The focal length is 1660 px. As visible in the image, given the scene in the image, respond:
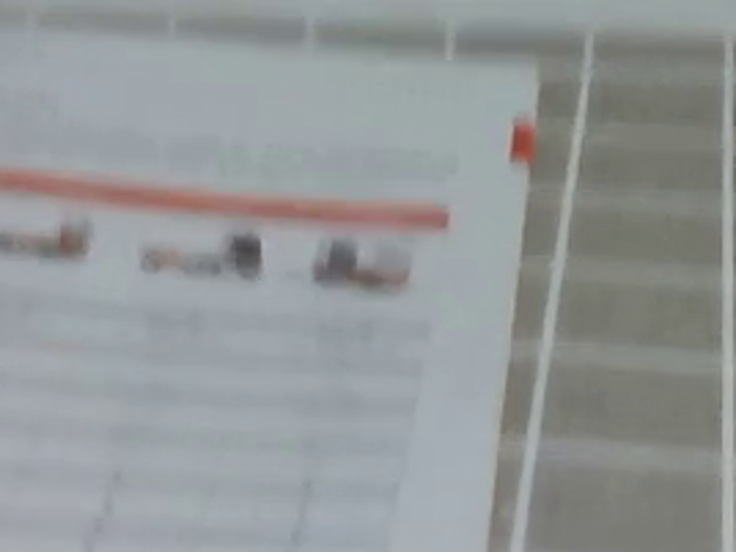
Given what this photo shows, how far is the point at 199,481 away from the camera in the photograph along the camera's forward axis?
1.330ft

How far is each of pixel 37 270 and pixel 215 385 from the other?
0.075 meters

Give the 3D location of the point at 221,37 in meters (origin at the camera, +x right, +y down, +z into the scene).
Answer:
(-0.051, -0.084, 0.596)

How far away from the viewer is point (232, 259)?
0.484 m

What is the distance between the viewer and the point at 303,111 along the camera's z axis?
1.816ft

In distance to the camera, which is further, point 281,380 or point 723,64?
point 723,64

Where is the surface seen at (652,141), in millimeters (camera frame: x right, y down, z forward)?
(93, -44, 539)

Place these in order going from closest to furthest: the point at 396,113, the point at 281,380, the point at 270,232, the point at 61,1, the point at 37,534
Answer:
the point at 37,534 < the point at 281,380 < the point at 270,232 < the point at 396,113 < the point at 61,1

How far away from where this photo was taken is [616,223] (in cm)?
49.9

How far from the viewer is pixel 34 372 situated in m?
0.443

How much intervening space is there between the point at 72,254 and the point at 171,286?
33 mm

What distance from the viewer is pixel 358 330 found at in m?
0.455

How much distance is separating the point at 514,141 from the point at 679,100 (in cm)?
6.6

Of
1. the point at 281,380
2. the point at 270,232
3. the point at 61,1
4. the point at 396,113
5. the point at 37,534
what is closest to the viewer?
the point at 37,534

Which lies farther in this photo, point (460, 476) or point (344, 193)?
point (344, 193)

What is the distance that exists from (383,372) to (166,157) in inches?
5.06

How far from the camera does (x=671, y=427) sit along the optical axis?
0.422 m

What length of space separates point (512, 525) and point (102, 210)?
176mm

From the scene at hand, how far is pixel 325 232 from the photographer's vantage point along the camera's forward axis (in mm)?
494

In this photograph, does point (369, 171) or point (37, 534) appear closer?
point (37, 534)

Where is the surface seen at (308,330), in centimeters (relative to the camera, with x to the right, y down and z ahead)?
(-1.6, 1.5, 45.5)

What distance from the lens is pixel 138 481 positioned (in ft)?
1.332

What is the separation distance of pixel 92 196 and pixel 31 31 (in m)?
0.109
